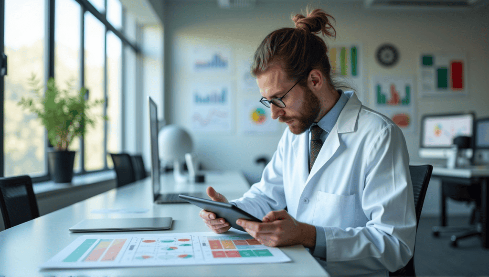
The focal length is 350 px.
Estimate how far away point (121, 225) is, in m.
1.087
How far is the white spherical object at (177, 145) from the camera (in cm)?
267.4
